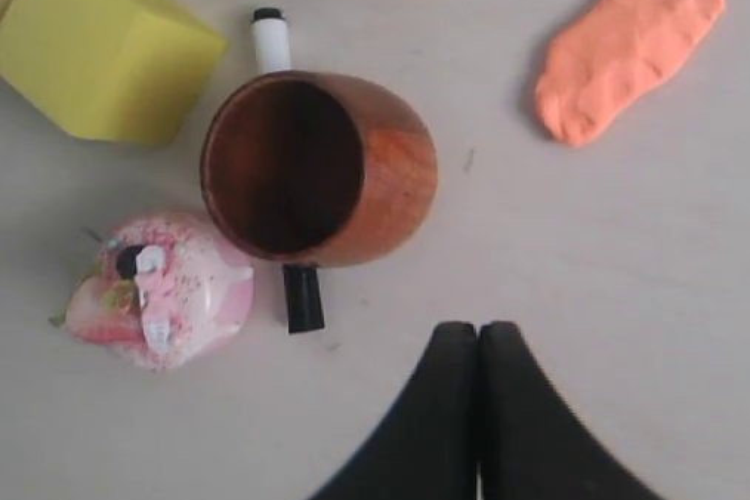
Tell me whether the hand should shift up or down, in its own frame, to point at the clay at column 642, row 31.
up

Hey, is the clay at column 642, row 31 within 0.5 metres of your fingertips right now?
yes

